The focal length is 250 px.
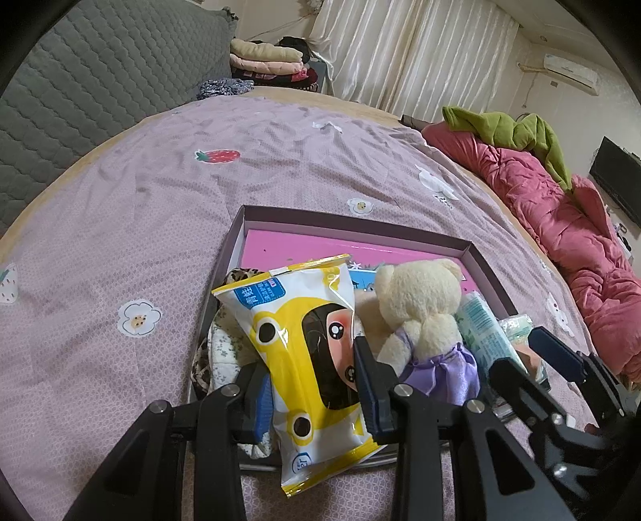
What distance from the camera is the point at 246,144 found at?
385mm

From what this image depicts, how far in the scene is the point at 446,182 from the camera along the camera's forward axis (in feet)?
1.692

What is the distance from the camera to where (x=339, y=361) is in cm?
11.1

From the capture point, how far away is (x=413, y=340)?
4.85 inches

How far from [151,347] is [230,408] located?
0.113 metres

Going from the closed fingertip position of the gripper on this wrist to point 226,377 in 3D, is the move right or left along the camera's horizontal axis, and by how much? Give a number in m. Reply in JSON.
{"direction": "left", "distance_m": 0.042}

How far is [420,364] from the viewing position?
118mm

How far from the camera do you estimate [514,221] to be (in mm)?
567

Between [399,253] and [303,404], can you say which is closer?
[303,404]

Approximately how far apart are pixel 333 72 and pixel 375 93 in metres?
0.506

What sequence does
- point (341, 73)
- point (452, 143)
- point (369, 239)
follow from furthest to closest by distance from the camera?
point (341, 73), point (452, 143), point (369, 239)

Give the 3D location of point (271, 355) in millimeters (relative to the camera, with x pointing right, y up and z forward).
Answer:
(-19, -31, 97)

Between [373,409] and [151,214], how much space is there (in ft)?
0.913

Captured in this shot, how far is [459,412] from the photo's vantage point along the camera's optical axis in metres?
0.065

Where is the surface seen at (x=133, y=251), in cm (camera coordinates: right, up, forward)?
(-17.5, 2.8, 18.4)

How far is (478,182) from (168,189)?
0.909m

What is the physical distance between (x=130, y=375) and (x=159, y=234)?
0.471 ft

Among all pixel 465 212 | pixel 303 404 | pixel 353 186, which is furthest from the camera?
pixel 465 212

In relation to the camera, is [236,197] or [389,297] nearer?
[389,297]

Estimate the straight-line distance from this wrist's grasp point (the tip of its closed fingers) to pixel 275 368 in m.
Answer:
0.039

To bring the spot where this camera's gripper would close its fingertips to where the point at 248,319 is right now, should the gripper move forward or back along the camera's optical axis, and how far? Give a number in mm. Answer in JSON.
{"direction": "back", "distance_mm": 27}

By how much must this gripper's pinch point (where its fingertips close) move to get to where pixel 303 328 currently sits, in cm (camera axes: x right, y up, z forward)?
(-0.6, 1.3, -2.2)

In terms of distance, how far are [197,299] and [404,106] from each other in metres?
2.882

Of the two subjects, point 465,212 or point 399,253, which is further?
point 465,212

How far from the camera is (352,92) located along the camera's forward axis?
2.019 m

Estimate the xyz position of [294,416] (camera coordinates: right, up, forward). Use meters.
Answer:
(-0.010, -0.058, 0.094)

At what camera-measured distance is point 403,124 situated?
3.555ft
